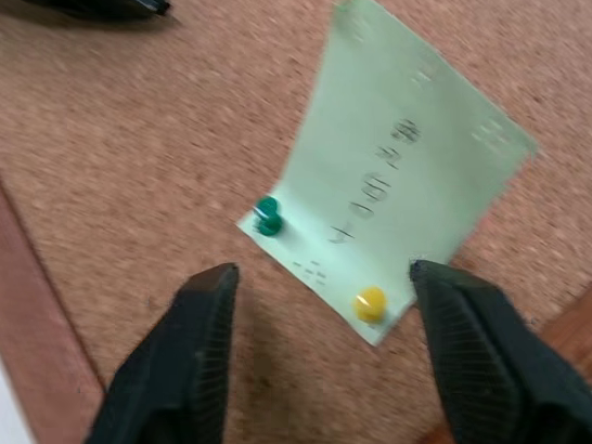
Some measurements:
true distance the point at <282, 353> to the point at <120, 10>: 135 mm
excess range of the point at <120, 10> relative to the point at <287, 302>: 41 mm
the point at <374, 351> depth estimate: 110 mm
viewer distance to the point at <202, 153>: 135 mm
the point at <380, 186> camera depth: 110 mm
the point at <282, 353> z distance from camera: 108 mm
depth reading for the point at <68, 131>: 135 mm
